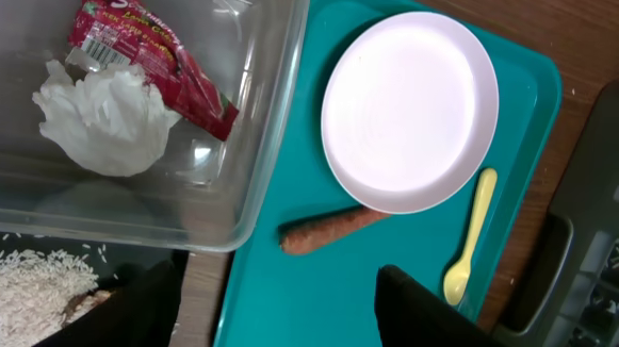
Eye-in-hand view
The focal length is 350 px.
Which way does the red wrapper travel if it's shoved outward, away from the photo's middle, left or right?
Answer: left
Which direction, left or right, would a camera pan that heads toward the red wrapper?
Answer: left
